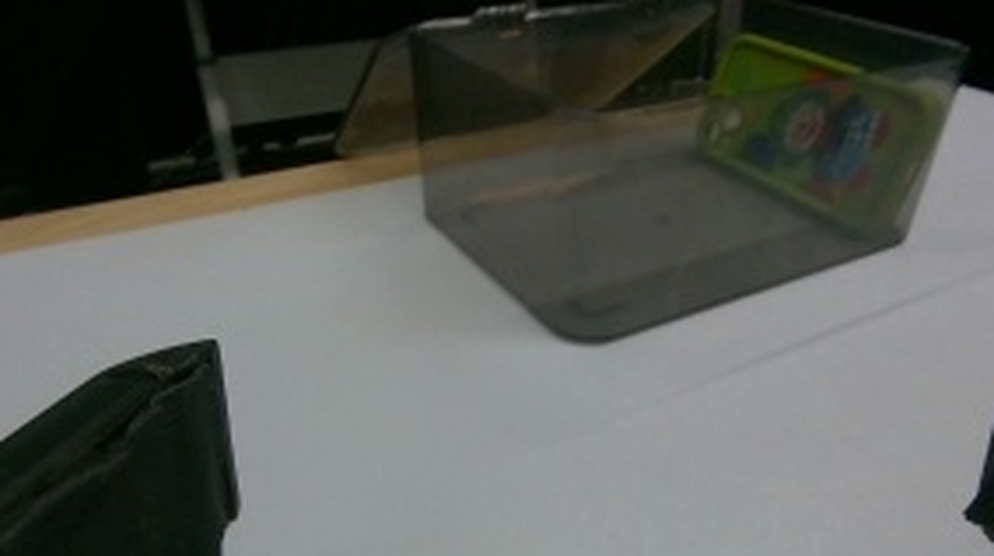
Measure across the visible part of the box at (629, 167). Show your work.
True span ≈ 25.6 cm
Endpoints: (424, 185), (937, 141)
Span in the image = √((937 − 424)² + (185 − 141)²) = 515 px
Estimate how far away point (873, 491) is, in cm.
25.5
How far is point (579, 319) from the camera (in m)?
0.315
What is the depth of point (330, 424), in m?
0.277
